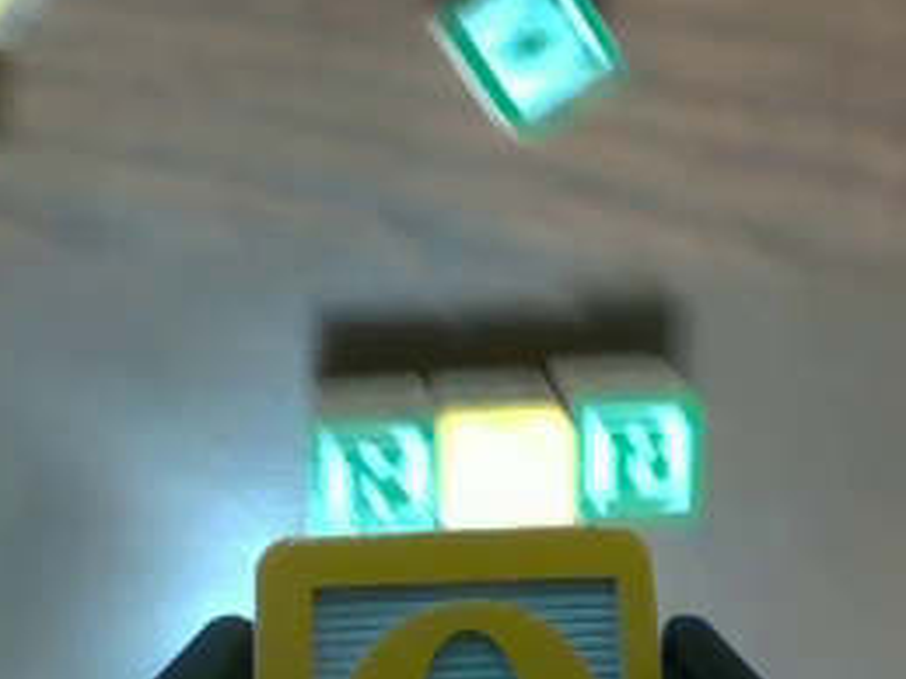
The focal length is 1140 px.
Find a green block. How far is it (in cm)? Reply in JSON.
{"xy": [522, 33], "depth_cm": 24.5}
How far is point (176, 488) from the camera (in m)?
0.288
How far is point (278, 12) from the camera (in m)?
0.267
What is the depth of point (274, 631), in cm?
8.2
